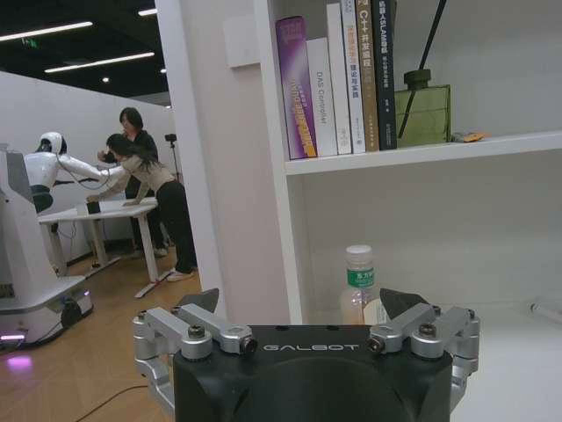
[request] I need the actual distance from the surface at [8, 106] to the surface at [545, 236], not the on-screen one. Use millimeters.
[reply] 4290 mm
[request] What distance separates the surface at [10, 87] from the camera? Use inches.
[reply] 132.8 in
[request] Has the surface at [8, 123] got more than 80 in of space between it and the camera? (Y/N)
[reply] Y
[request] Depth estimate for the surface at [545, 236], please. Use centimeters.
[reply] 68.0 cm
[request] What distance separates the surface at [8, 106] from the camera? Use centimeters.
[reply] 332.8 cm
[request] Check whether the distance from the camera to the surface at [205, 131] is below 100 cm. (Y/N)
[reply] Y
